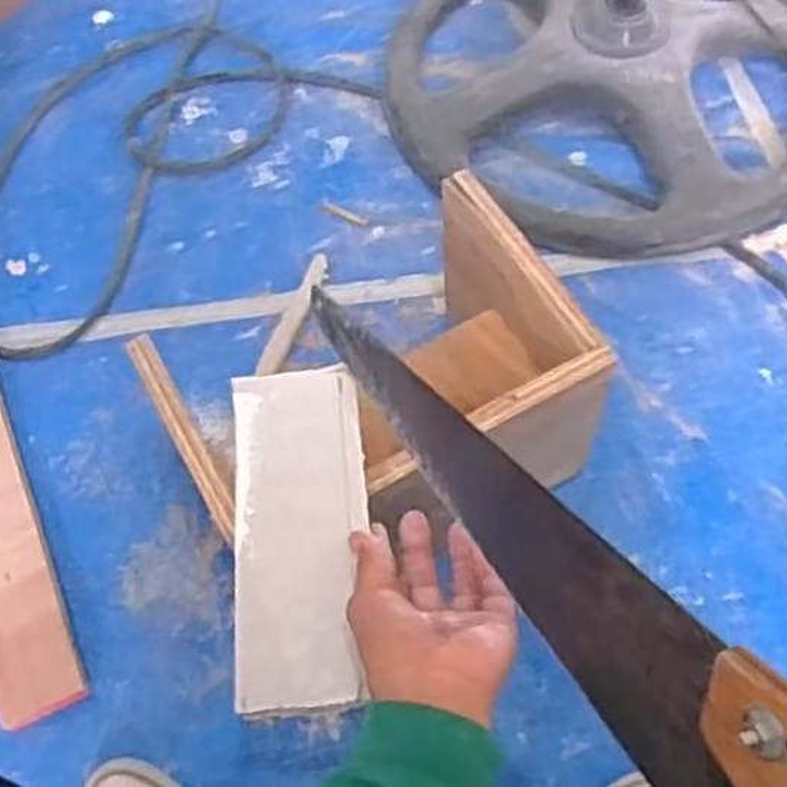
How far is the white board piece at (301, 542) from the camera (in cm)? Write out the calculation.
Edges: (299, 371), (301, 712)
Actual size ≈ 22.4 cm
Size in pixels = √((301 - 299)² + (712 - 371)²) = 341 px
Focal length ≈ 1020 px
Depth = focal length · actual size / size in pixels = 1020 · 22.4 / 341 = 67.0 cm
